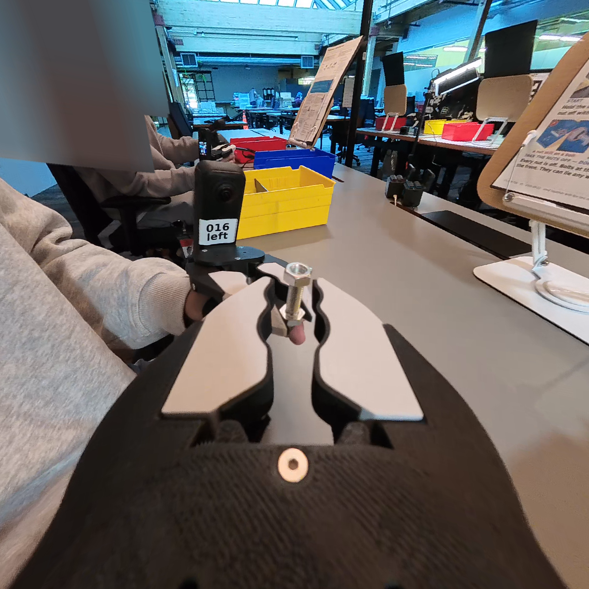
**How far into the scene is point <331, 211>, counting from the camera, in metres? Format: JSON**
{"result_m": 0.72}

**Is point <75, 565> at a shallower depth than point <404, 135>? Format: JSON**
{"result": true}

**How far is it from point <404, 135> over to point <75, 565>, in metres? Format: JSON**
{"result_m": 2.92}

